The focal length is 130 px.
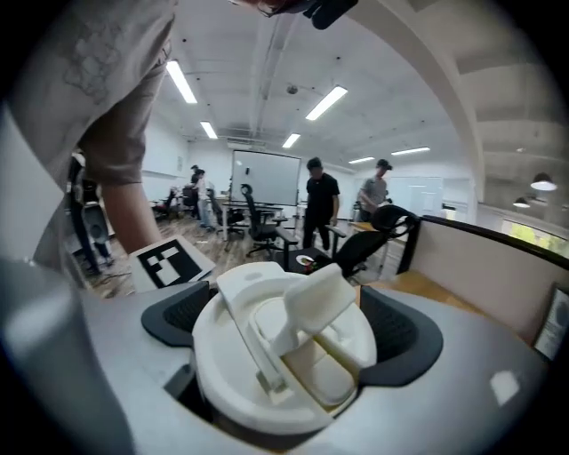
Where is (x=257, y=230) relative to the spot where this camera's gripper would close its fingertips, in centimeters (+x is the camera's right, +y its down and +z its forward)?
(-38.9, 5.0, 187.8)

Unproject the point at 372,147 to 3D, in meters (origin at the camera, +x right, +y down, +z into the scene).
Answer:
(3.898, -3.321, 4.803)

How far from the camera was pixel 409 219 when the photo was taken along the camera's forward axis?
19.20 inches

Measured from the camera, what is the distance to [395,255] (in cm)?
250.3

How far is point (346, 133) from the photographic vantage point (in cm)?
426.5

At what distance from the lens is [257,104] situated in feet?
9.52

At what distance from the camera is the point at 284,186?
2.40 m

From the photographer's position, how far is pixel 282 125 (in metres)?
4.34

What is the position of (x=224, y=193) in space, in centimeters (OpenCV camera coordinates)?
(-247.6, -127.3, 528.1)

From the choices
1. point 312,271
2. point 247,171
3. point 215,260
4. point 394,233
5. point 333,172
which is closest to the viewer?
point 394,233

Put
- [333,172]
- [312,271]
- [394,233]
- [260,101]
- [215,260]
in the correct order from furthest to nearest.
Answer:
[333,172], [260,101], [215,260], [312,271], [394,233]

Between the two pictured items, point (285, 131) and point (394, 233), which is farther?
point (285, 131)

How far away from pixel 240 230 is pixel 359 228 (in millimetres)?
2489

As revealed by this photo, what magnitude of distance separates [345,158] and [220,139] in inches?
222.26

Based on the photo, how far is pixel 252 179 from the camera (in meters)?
2.26

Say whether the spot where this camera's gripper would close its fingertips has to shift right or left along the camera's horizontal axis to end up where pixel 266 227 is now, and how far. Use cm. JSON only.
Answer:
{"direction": "left", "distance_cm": 28.7}

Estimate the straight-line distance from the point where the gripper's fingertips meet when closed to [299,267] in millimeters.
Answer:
1012

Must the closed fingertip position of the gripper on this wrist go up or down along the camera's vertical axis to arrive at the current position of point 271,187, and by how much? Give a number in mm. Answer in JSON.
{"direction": "up", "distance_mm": 698}

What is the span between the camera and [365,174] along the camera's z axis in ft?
18.05

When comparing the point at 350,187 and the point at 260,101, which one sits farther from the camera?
the point at 350,187

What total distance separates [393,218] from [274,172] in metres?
2.09

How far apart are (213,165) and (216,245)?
164.80 inches

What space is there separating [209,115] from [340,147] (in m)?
5.53

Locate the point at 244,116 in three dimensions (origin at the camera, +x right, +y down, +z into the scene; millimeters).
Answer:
(-1275, -3431, 3557)

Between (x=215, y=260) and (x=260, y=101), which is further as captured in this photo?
(x=260, y=101)

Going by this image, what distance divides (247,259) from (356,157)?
6.67 m

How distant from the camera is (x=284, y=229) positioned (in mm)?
1041
